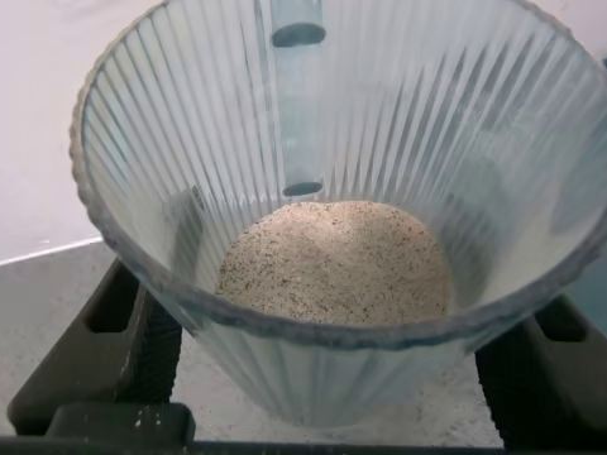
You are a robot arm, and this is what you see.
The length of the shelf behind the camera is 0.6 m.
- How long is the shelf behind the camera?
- The shelf behind the camera is 0.6 m long.
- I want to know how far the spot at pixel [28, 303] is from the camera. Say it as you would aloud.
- four hundred forty-one millimetres
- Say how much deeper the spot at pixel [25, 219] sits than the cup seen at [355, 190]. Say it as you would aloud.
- two hundred seventy-three millimetres
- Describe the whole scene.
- A transparent ribbed cup with a faint blue tint fills most of the view, and a speckled beige material lies at its bottom. Black gripper parts are on both sides of it near the lower edge. Behind it are a grey speckled surface and a plain pale background.
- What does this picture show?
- A clear, ribbed, bluish cup with a speckled beige grainy material at the bottom sits between the dark jaws of a gripper.
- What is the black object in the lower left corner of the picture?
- It is part of the gripper, probably one of its fingers.
